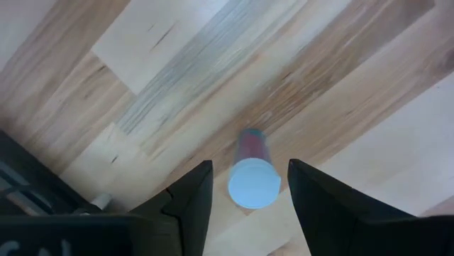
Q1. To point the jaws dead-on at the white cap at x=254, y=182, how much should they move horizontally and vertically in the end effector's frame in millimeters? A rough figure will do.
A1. right 2 millimeters / down 8 millimeters

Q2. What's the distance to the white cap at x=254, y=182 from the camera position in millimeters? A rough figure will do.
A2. 115 millimeters

